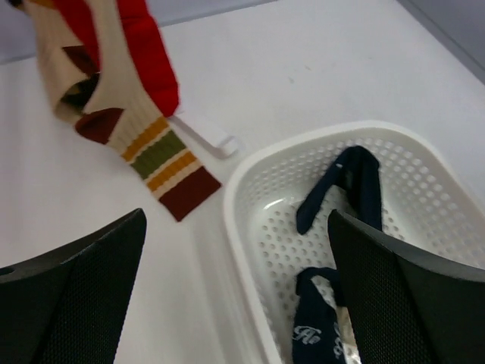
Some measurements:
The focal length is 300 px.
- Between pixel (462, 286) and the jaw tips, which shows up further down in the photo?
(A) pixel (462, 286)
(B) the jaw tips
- A
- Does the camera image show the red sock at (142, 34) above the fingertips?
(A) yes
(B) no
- A
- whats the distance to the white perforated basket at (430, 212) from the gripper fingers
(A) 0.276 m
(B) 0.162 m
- A
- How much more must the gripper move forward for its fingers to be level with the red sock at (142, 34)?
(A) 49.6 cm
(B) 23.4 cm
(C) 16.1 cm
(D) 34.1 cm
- B
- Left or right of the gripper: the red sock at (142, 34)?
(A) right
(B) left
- B
